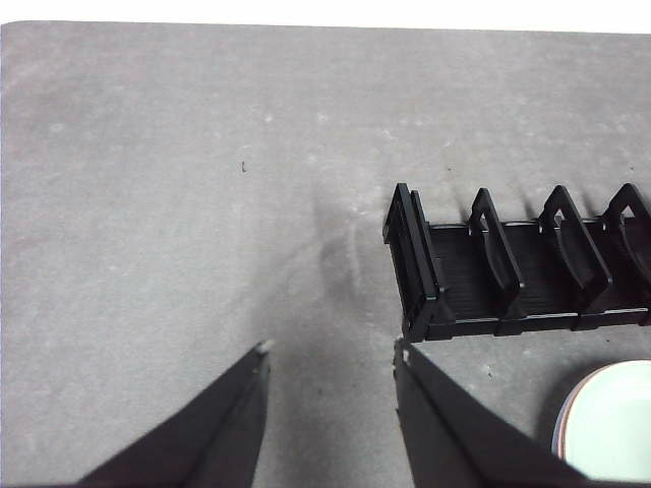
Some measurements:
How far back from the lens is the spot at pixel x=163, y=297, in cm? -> 41.6 centimetres.
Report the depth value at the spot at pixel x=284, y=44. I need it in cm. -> 65.6 centimetres.
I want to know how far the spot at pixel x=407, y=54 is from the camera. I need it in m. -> 0.663 metres.
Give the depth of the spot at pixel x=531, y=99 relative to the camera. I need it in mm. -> 622 millimetres.
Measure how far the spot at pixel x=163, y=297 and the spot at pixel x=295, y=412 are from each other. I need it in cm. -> 15.8 centimetres.
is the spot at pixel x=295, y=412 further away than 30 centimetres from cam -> Yes.
